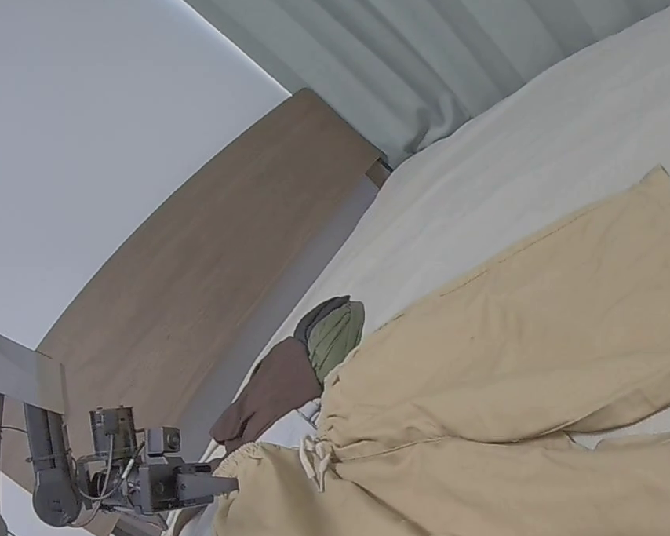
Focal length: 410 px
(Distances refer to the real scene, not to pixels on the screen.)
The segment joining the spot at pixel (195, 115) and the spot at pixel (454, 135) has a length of 0.85 metres.
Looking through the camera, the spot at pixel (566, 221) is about 0.36 metres away.
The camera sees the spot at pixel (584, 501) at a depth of 0.15 metres.
